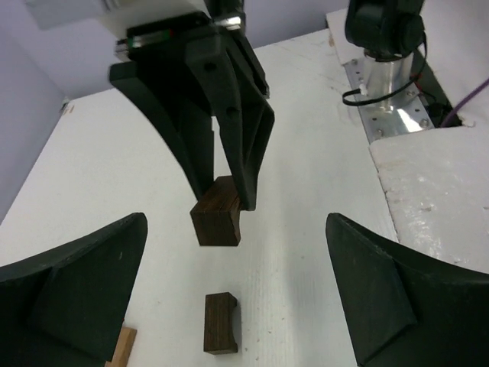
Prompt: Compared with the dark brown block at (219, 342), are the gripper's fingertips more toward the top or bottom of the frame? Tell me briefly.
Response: The gripper's fingertips are nearer the top of the frame than the dark brown block at (219, 342).

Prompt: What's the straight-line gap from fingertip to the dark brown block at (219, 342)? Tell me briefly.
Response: It measures 8.5 in.

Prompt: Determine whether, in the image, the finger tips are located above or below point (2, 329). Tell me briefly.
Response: In the image, the finger tips are above point (2, 329).

